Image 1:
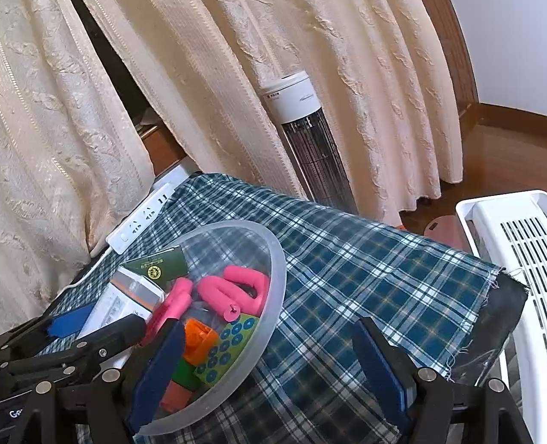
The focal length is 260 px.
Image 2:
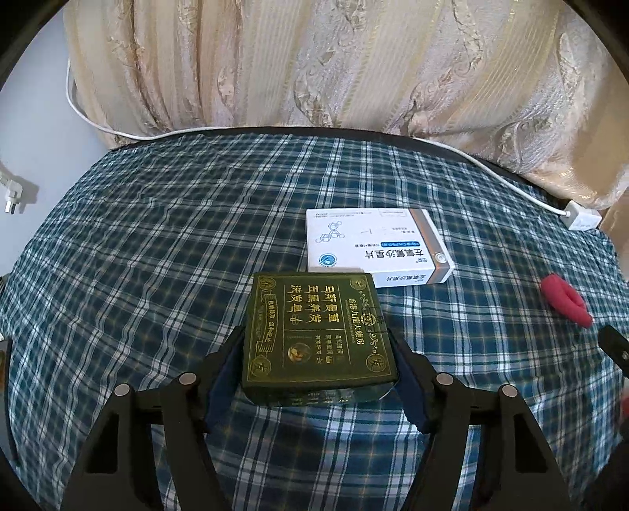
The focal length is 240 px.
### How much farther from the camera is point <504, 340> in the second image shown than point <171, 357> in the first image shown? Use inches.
1.7 inches

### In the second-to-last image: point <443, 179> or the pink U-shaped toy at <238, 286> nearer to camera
The pink U-shaped toy at <238, 286>

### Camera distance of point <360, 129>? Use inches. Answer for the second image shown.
Approx. 13.2 inches

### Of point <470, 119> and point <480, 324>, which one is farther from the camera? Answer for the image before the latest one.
Point <470, 119>

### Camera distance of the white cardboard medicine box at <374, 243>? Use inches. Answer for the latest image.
Approx. 6.3 inches

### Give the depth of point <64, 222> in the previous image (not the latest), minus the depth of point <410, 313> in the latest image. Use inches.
11.6 inches

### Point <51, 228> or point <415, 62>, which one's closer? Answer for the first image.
Point <51, 228>

